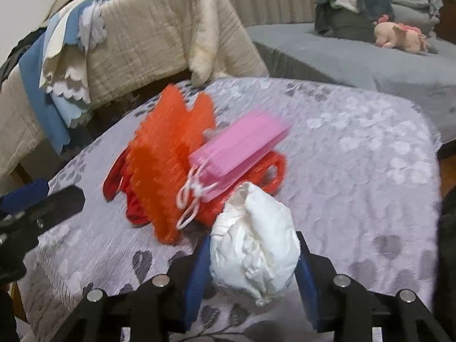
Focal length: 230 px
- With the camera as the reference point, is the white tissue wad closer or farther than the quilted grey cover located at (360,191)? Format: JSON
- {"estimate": "closer"}
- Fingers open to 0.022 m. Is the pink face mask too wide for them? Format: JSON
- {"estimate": true}
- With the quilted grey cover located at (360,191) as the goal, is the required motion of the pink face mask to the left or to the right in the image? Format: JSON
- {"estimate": "right"}
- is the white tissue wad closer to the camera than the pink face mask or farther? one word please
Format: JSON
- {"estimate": "closer"}
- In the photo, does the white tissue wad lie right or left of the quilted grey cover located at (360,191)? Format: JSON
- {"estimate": "left"}
